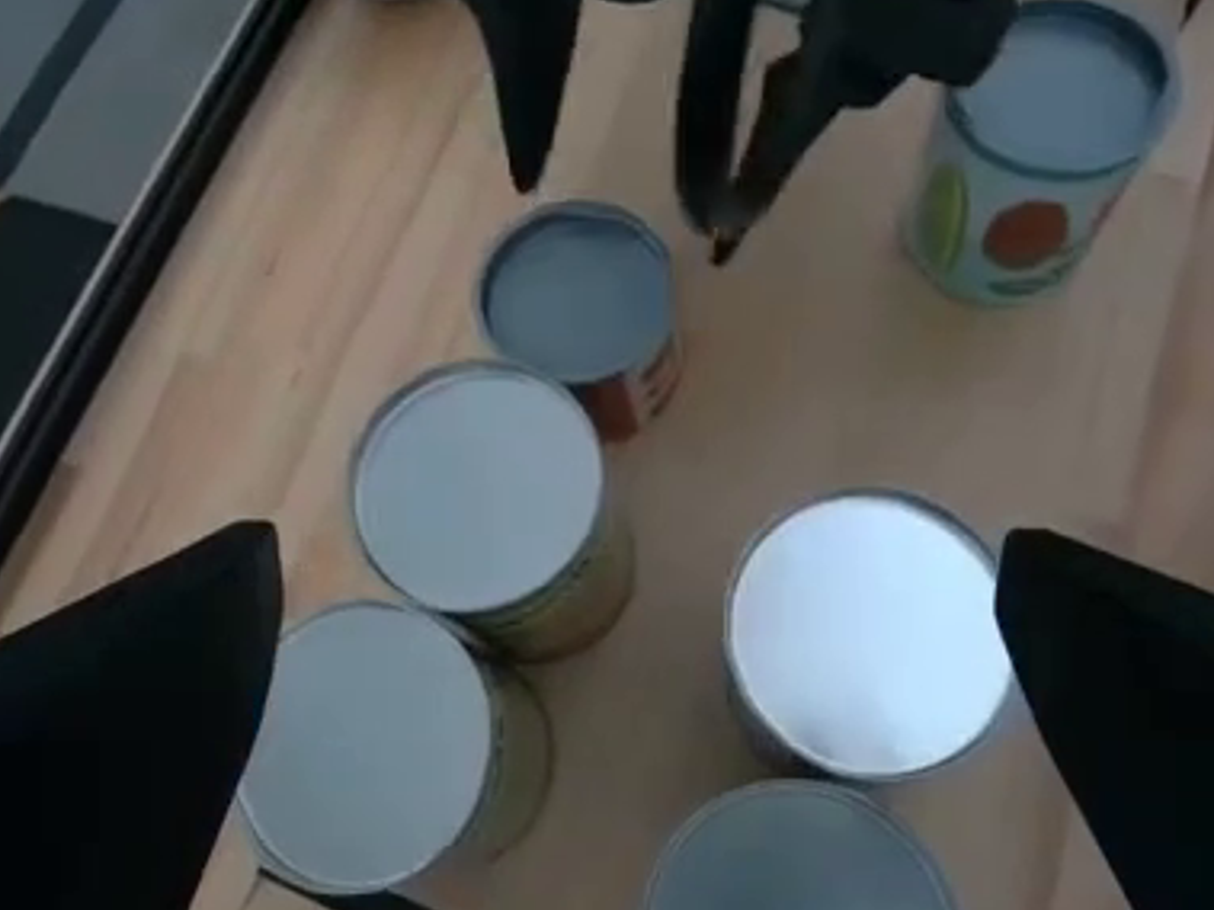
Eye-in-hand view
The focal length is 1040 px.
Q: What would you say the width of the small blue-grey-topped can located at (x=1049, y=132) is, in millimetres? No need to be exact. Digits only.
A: 57
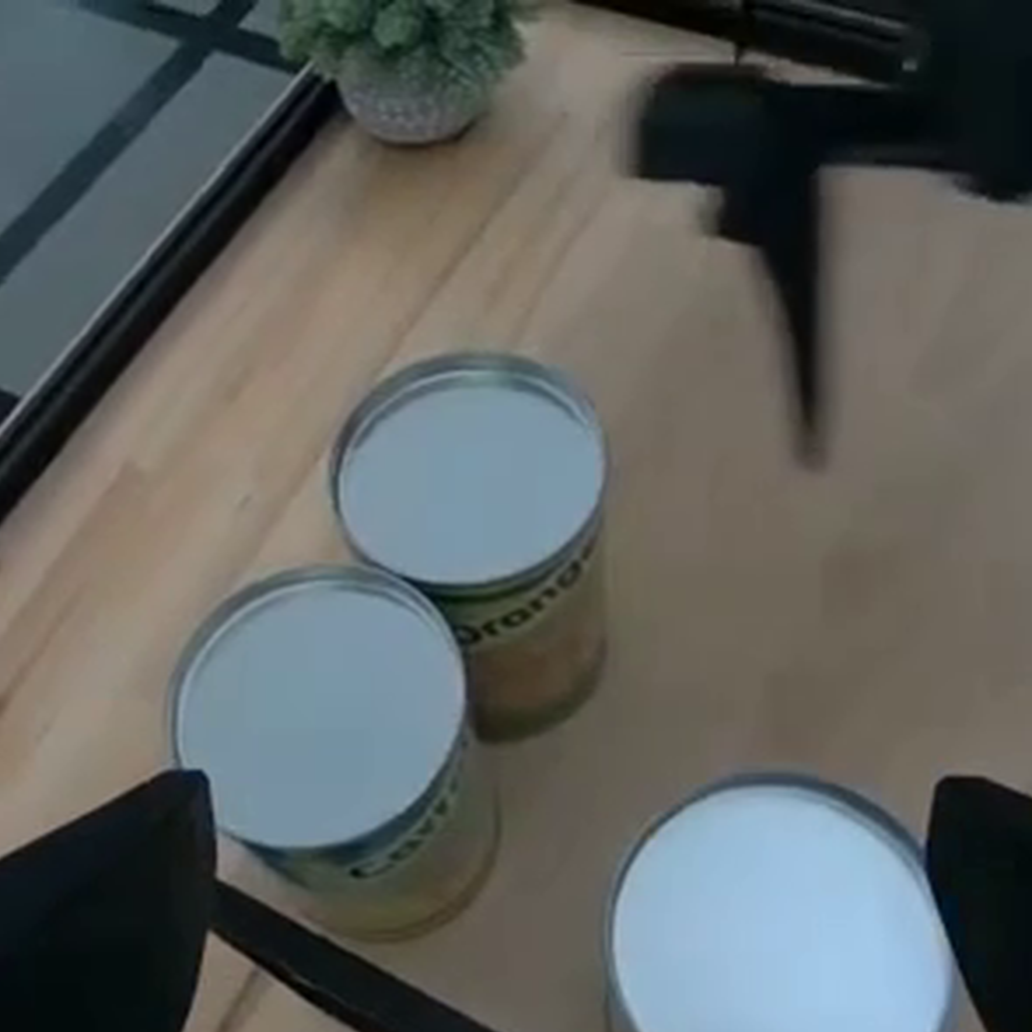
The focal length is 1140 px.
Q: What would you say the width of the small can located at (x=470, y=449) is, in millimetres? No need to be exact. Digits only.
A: 55
